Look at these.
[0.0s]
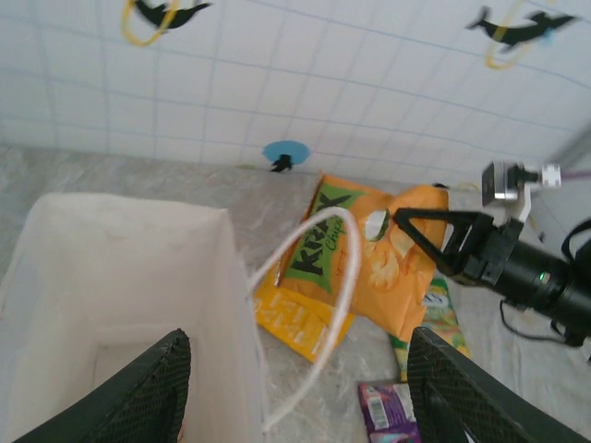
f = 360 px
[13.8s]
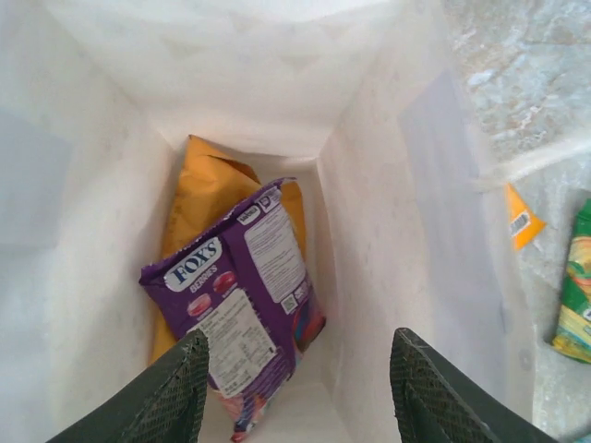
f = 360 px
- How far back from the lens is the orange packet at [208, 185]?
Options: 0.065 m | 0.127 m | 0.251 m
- 0.251 m
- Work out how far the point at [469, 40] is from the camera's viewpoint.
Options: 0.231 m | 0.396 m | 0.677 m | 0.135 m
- 0.396 m
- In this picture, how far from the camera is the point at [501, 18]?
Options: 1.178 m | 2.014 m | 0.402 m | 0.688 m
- 0.402 m
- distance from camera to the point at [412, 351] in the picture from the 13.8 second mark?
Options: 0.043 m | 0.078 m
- 0.078 m
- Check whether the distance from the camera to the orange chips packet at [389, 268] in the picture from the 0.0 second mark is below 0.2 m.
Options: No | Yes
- No
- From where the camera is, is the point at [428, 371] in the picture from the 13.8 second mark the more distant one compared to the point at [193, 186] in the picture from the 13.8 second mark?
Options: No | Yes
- No
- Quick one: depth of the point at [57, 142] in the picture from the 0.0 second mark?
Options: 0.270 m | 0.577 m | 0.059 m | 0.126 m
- 0.577 m
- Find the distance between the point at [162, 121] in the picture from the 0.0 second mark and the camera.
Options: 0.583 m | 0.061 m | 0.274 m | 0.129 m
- 0.583 m
